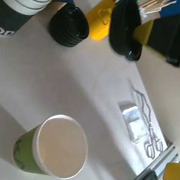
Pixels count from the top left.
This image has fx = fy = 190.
### What left-right shift would put the TCP in line with the cup at column 52, row 148?
(a) right 4.2cm (b) left 4.2cm
b

### Along the gripper's pointing direction, how far is the fingertip plane from the cup at column 52, row 148?
(a) 9.5cm (b) 20.3cm
b

